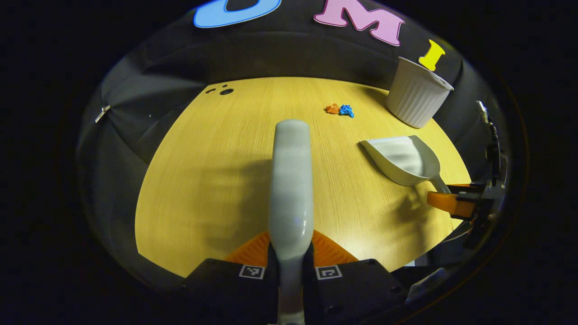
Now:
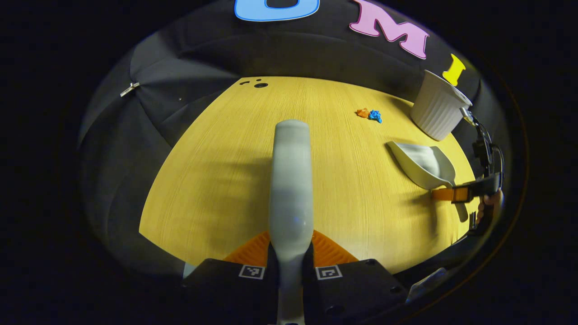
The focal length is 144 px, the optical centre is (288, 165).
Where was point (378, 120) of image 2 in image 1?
[350, 114]
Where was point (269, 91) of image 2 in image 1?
[235, 96]
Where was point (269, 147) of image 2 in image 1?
[235, 160]
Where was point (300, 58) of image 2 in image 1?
[264, 58]
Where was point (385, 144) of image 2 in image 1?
[358, 143]
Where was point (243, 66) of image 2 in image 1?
[208, 74]
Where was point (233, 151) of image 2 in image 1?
[201, 169]
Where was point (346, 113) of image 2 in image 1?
[314, 111]
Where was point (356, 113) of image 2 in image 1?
[325, 110]
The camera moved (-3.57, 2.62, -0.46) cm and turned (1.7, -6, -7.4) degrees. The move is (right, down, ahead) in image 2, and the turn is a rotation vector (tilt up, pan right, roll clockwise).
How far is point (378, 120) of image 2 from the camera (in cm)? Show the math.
Same point in image 1: (350, 114)
Lens distortion: too large to triangulate
Estimated depth ≈ 34.6 cm
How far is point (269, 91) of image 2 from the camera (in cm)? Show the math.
Same point in image 1: (235, 96)
Lens distortion: too large to triangulate
Estimated depth ≈ 43.6 cm
